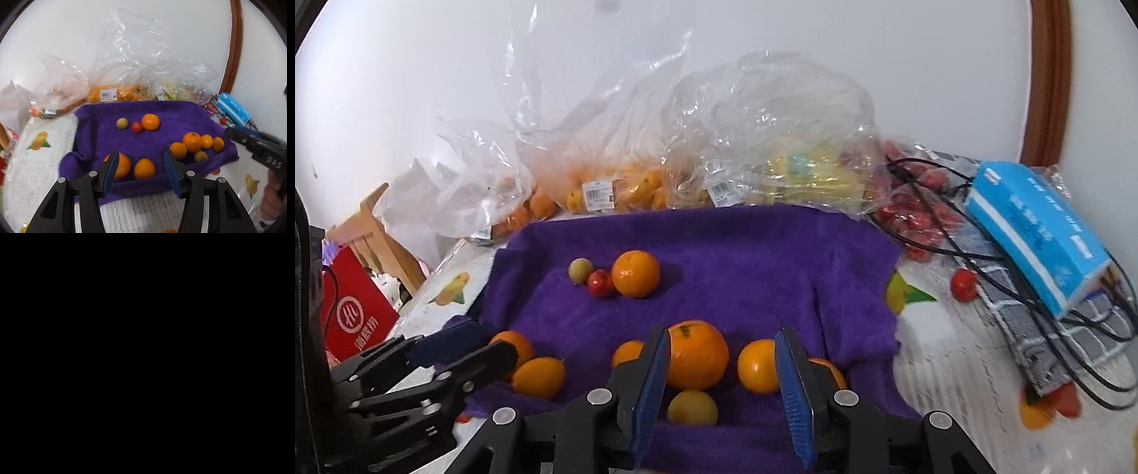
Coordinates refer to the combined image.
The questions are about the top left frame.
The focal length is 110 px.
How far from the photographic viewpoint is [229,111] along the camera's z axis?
0.33 metres

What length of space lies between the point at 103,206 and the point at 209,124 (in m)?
0.30

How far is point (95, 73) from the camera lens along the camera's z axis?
0.20m

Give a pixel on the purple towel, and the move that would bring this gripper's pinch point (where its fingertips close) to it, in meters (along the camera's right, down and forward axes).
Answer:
(161, 111), offset (0.057, -0.073, 0.179)

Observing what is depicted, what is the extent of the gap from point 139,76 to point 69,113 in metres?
0.24

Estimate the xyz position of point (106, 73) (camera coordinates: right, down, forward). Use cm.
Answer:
(-9.1, -13.0, 25.1)

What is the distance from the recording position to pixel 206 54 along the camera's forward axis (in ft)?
1.30

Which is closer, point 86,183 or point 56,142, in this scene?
point 86,183

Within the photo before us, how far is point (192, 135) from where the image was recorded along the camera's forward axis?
0.20 meters

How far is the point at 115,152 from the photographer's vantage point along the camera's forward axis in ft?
0.35

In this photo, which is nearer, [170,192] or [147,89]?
[170,192]

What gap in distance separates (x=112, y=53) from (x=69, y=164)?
0.22 metres

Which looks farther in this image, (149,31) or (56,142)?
(149,31)

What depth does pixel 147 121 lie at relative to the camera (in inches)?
9.41

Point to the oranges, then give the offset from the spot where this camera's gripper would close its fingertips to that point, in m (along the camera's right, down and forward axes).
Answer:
[144,168], offset (0.005, 0.028, 0.019)

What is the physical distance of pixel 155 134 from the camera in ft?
0.80

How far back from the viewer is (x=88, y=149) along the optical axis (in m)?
0.18

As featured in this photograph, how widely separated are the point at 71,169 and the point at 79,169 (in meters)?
0.01

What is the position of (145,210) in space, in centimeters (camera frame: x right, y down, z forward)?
(0.5, 12.6, 12.6)
